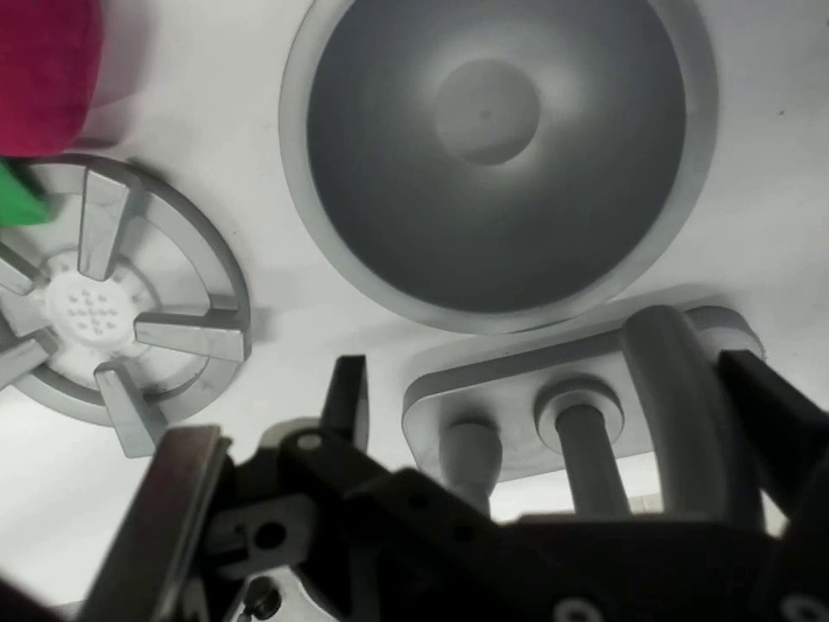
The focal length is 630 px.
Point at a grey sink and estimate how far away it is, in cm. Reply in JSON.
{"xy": [497, 251], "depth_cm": 25.9}
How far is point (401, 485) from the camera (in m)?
0.096
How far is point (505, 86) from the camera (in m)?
0.234
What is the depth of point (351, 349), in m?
0.287
